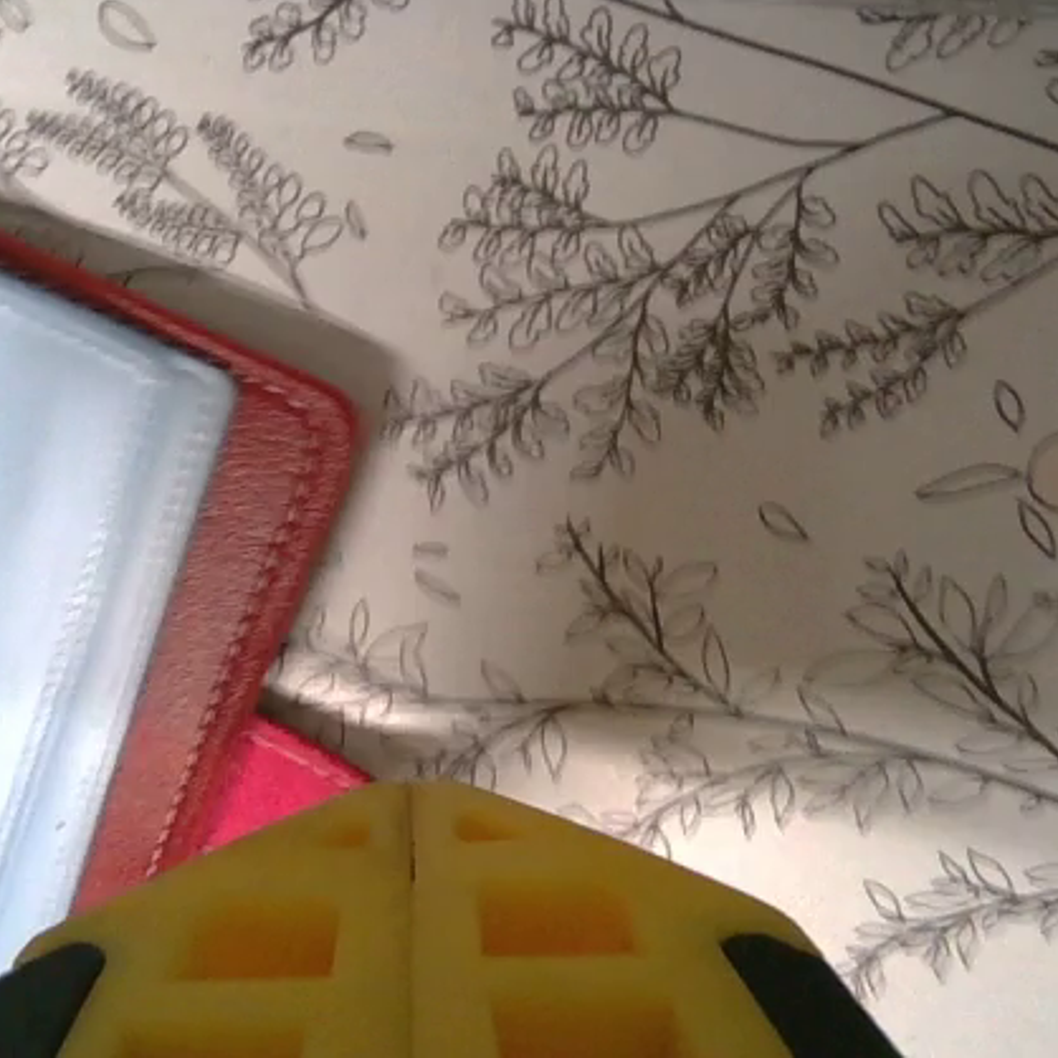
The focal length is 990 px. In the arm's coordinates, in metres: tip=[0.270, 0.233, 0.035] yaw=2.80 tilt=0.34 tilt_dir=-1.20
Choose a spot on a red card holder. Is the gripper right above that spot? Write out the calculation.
Red card holder: at (279, 477)
Going straight down, the gripper lands at: (450, 720)
Gap right in the image ~ -0.019 m
Gap up in the image ~ 0.028 m
Image right, in the arm's axes = (cos(yaw), sin(yaw)) = (cos(2.80), sin(2.80)) = (-0.942, 0.335)
Image up, in the arm's axes = (-sin(yaw), cos(yaw)) = (-0.335, -0.942)
Move = gap right * image right + gap up * image up = -0.019 * (-0.942, 0.335) + 0.028 * (-0.335, -0.942) = (0.009, -0.033) m
New position = tip + move = (0.270, 0.233) + (0.009, -0.033) = (0.279, 0.200) m
Length of the move = sqrt(0.009**2 + (-0.033)**2) = 0.034 m
Lined up (within 0.02 m)? 0.034 >= 0.02, so no
